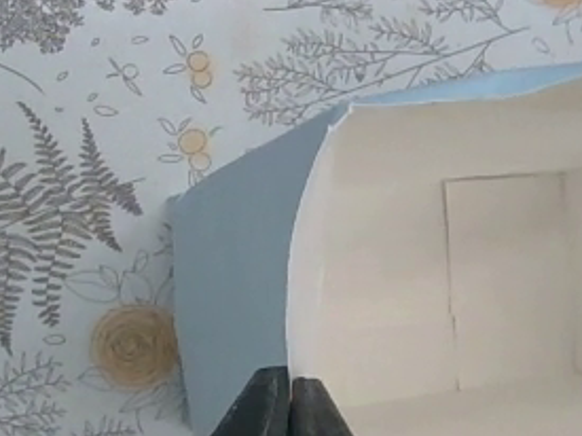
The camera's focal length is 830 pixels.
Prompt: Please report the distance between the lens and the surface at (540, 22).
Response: Close to 436 mm.

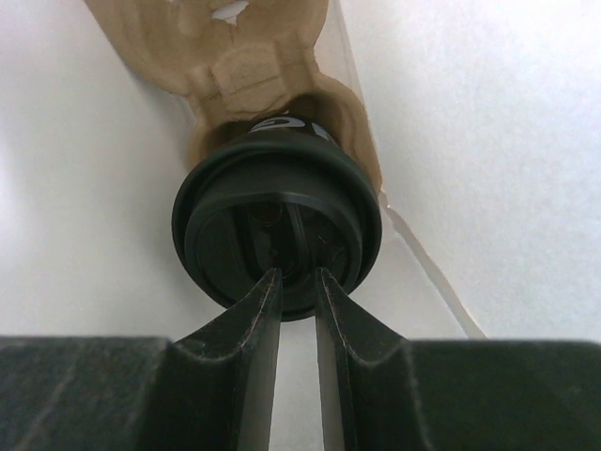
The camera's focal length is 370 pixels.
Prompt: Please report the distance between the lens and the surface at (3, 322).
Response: Close to 194 mm.

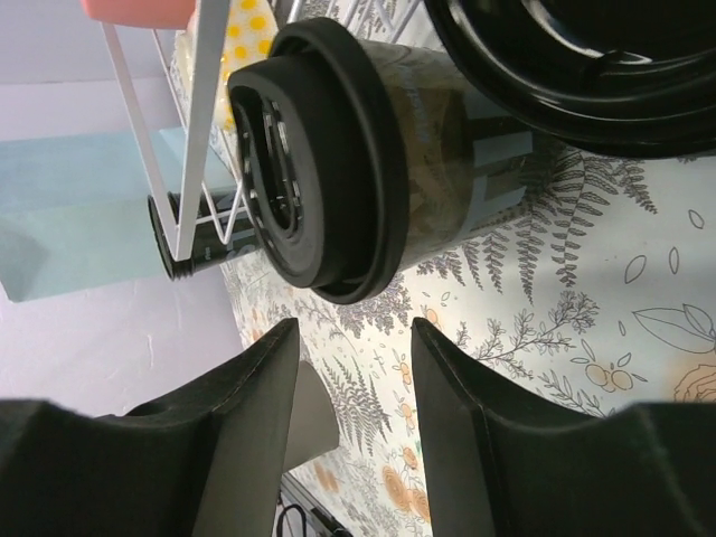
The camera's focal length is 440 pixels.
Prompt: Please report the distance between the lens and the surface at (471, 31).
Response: Close to 98 mm.

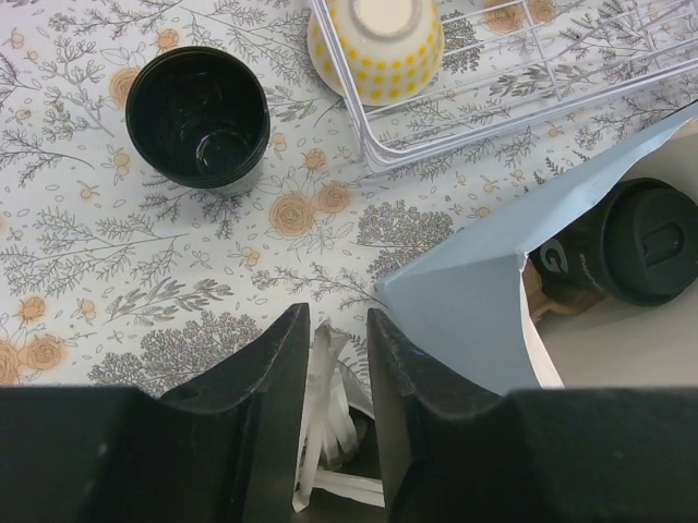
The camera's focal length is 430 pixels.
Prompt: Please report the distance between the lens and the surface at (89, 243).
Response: Close to 367 mm.

